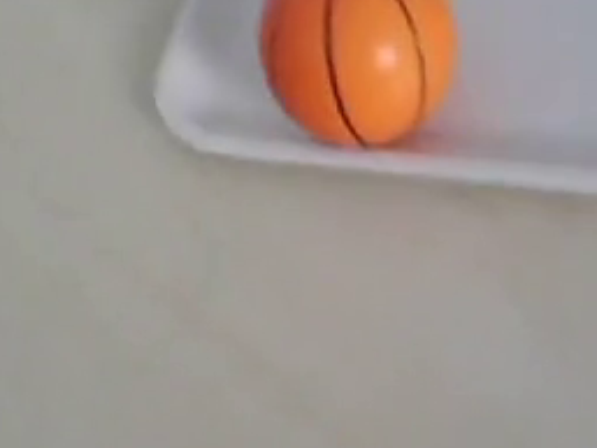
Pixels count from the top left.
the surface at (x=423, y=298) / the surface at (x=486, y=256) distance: 2.3 centimeters
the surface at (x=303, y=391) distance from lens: 33.3 centimeters
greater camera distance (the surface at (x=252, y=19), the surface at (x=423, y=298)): The surface at (x=252, y=19)
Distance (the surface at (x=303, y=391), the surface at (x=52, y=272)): 10.2 centimeters
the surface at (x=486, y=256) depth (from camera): 34.0 centimeters
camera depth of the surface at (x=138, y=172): 39.5 centimeters
